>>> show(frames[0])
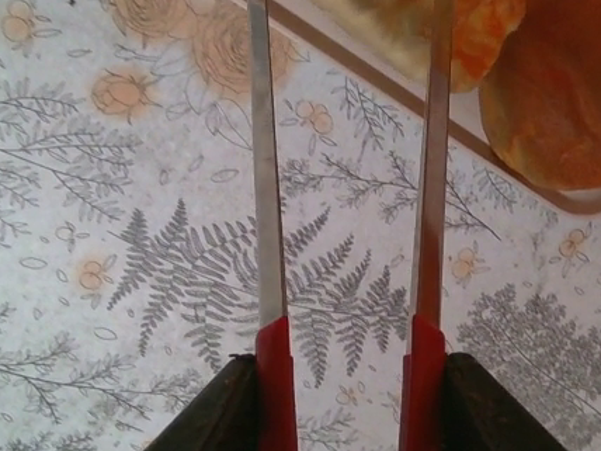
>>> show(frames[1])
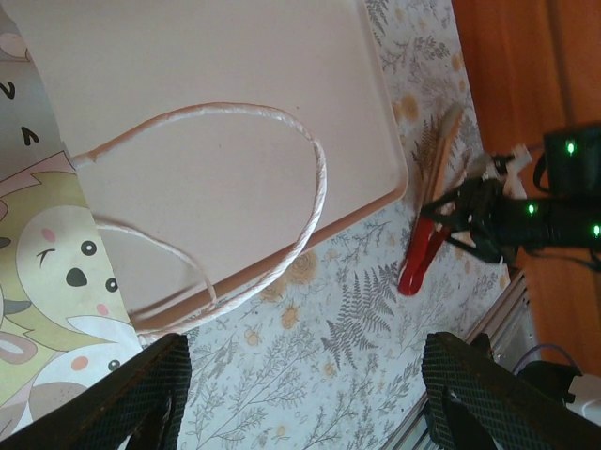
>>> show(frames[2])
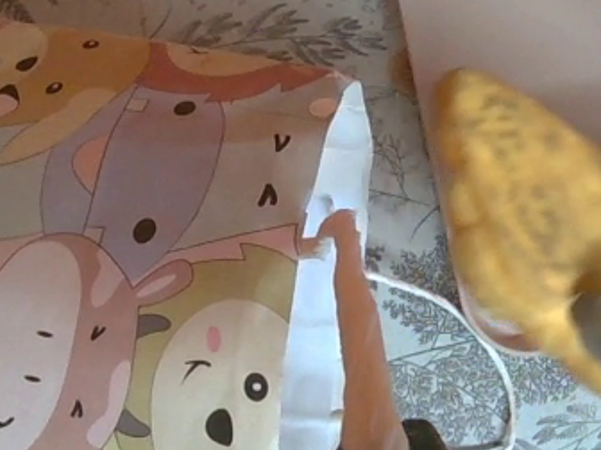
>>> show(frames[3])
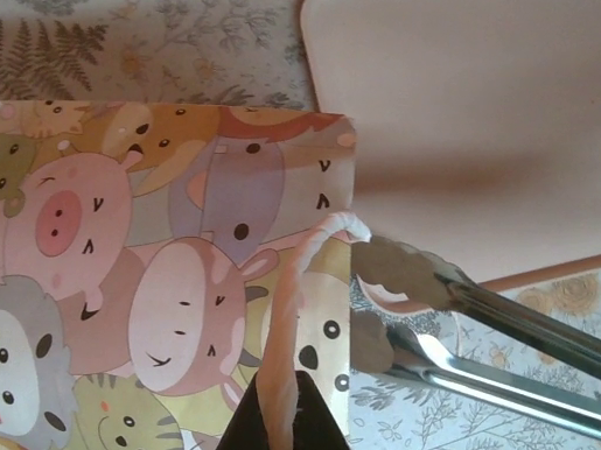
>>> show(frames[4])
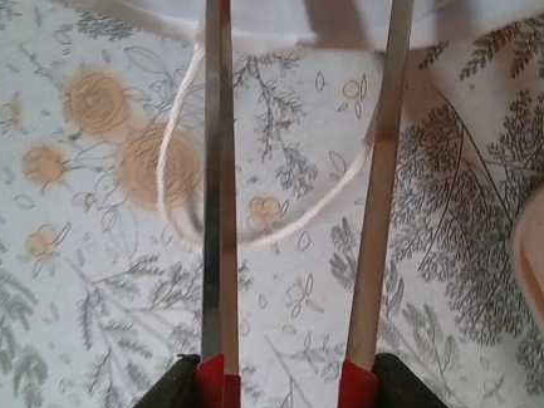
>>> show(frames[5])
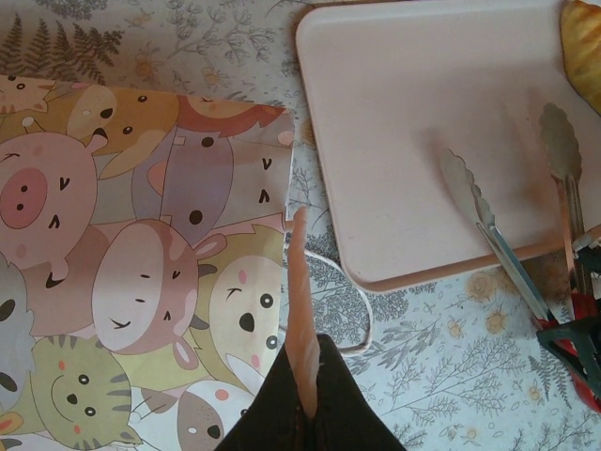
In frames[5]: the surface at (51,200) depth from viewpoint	162 mm
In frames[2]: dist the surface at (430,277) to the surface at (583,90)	134 mm
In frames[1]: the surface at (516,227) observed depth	400 mm
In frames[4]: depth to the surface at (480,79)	208 mm
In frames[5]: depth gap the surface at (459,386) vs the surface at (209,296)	189 mm
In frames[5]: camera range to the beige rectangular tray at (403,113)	356 mm
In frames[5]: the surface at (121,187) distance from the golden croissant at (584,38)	462 mm
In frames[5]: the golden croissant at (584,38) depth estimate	373 mm
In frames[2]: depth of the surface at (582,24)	369 mm
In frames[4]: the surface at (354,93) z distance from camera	213 mm
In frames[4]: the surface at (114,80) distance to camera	223 mm
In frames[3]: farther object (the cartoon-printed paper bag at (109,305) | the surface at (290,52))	the surface at (290,52)
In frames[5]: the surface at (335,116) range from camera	343 mm
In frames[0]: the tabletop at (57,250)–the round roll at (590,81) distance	234 mm
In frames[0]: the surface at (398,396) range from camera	294 mm
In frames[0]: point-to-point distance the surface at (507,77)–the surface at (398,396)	173 mm
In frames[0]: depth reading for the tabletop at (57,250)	246 mm
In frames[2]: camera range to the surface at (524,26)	367 mm
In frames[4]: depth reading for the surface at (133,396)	234 mm
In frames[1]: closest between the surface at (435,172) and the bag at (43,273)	the bag at (43,273)
